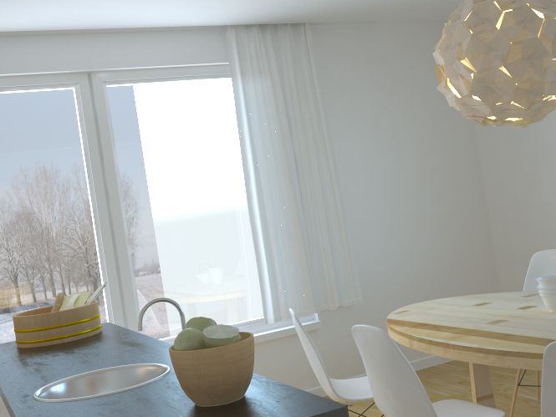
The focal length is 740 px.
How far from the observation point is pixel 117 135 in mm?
4948

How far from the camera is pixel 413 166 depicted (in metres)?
5.82

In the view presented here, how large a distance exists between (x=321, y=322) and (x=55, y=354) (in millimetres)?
2705

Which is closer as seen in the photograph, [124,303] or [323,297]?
[124,303]

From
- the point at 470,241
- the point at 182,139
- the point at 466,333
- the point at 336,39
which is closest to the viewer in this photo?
the point at 466,333

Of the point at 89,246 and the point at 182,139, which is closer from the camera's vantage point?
the point at 89,246

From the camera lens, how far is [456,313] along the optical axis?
374 cm

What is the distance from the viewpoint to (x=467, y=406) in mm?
3034

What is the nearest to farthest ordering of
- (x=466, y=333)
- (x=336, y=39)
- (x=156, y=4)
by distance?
(x=466, y=333)
(x=156, y=4)
(x=336, y=39)

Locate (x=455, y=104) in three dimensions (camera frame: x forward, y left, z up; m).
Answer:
(3.36, -0.81, 0.47)

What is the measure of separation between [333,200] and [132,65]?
1711 millimetres

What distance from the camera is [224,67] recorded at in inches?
207

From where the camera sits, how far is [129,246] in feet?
16.1

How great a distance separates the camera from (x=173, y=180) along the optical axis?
5.09m

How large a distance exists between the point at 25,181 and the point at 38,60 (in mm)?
769

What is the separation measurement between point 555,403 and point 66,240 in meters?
3.41

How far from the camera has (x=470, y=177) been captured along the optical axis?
604cm

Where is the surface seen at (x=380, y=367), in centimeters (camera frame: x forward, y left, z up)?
(279, -38, -60)

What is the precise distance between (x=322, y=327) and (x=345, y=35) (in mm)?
2206

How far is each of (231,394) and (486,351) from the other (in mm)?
1490

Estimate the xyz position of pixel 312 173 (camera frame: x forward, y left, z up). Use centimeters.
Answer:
(536, -25, 25)

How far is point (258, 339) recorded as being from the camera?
512cm

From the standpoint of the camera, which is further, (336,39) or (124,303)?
(336,39)
